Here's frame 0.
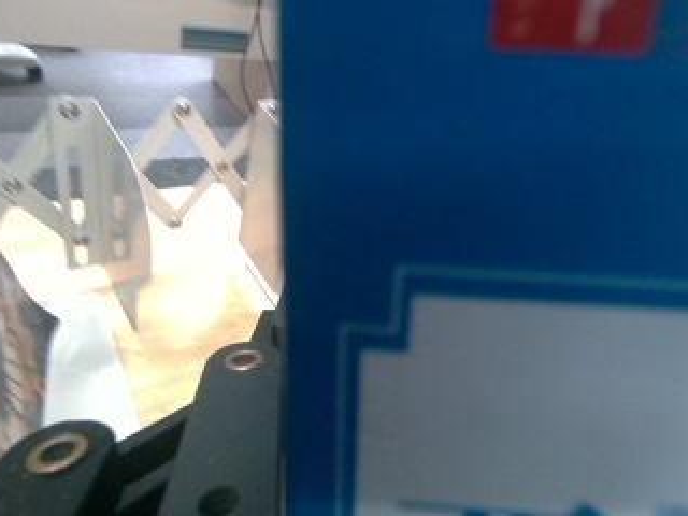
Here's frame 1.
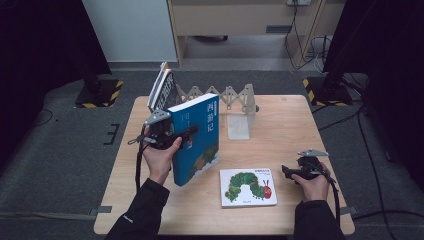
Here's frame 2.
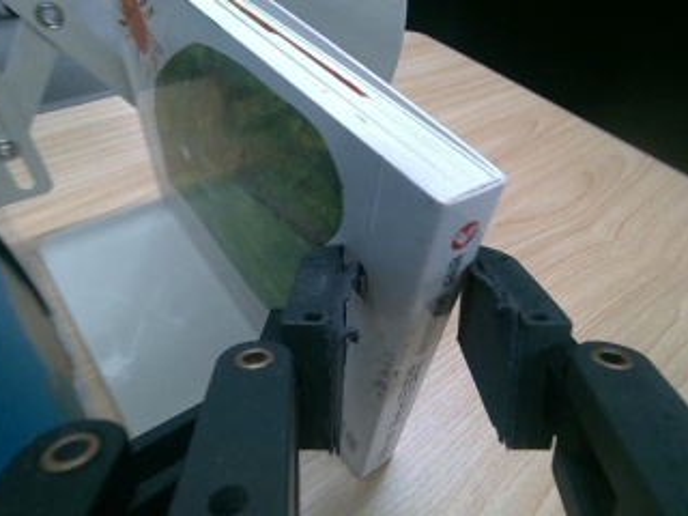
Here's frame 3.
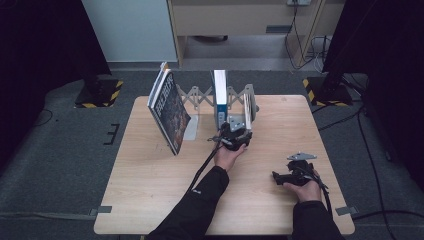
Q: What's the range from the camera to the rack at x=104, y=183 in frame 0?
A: 11.7in
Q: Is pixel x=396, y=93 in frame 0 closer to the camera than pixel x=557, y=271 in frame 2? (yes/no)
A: yes
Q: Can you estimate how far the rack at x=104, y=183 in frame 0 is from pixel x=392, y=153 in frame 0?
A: 11.8in
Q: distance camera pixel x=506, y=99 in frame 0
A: 1.6in
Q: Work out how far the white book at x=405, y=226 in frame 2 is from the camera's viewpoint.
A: 3.1in
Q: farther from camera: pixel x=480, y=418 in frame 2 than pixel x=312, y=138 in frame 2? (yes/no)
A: yes
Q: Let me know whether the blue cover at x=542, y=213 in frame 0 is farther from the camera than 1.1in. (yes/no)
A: yes
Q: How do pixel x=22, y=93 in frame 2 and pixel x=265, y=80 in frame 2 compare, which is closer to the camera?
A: pixel x=265, y=80 in frame 2
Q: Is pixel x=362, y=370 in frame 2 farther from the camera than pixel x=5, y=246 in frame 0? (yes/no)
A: no
